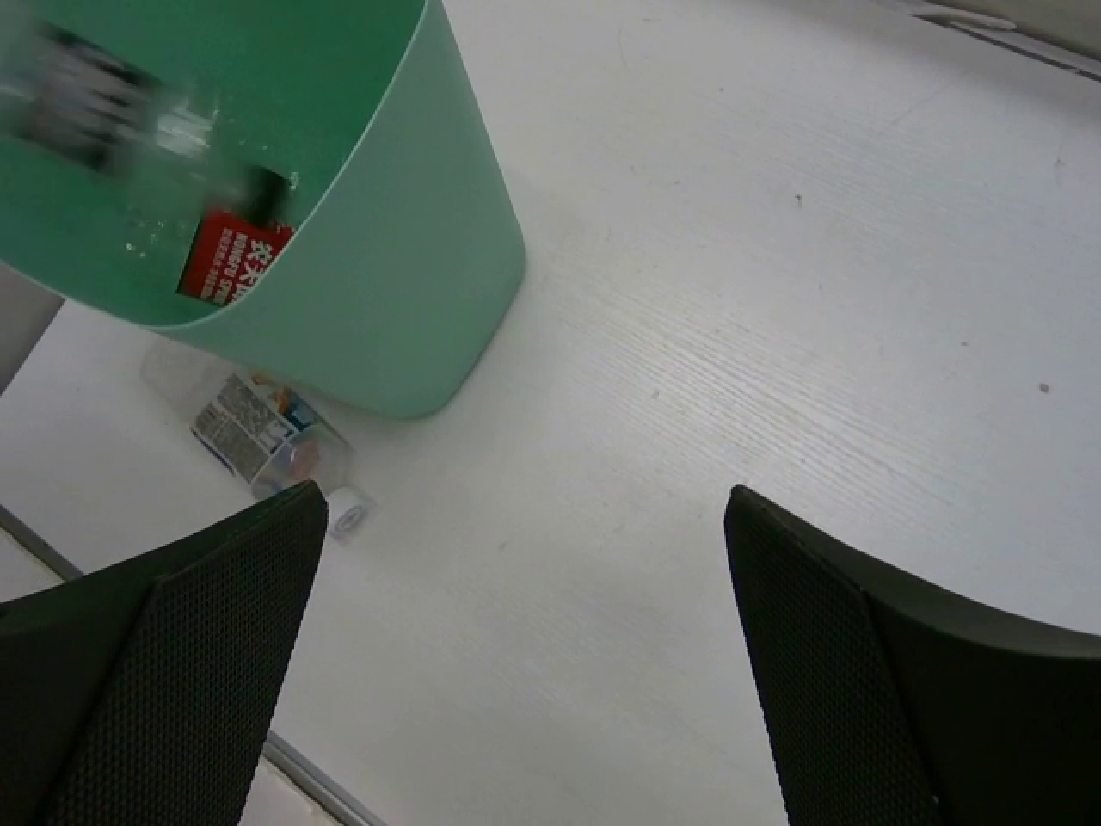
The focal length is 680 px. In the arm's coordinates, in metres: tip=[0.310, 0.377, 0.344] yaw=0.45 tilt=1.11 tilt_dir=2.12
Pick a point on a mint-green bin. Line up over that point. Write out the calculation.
Mint-green bin: pixel (387, 293)
Where the gripper would land: (633, 549)
Gap right in the picture ≈ -0.104 m
Gap up in the picture ≈ 0.117 m
Picture right, in the arm's axes = (cos(yaw), sin(yaw)) = (cos(0.45), sin(0.45)) = (0.900, 0.435)
Picture up, in the arm's axes = (-sin(yaw), cos(yaw)) = (-0.435, 0.900)
Move = gap right × picture right + gap up × picture up = -0.104 × (0.900, 0.435) + 0.117 × (-0.435, 0.900) = (-0.144, 0.060) m
Target = tip + move = (0.310, 0.377) + (-0.144, 0.060) = (0.166, 0.437) m
Length of the move = √((-0.144)² + 0.060²) = 0.156 m
Lined up before the move (within 0.02 m)? 0.156 ≥ 0.02, so no
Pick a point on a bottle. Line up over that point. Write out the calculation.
Bottle: pixel (243, 413)
Where the gripper would land: (633, 549)
Gap right in the picture ≈ -0.260 m
Gap up in the picture ≈ 0.089 m
Picture right, in the arm's axes = (cos(yaw), sin(yaw)) = (cos(0.45), sin(0.45)) = (0.900, 0.435)
Picture up, in the arm's axes = (-sin(yaw), cos(yaw)) = (-0.435, 0.900)
Move = gap right × picture right + gap up × picture up = -0.260 × (0.900, 0.435) + 0.089 × (-0.435, 0.900) = (-0.273, -0.033) m
Target = tip + move = (0.310, 0.377) + (-0.273, -0.033) = (0.037, 0.344) m
Length of the move = √((-0.273)² + (-0.033)²) = 0.275 m
Lined up before the move (within 0.02 m)? 0.275 ≥ 0.02, so no
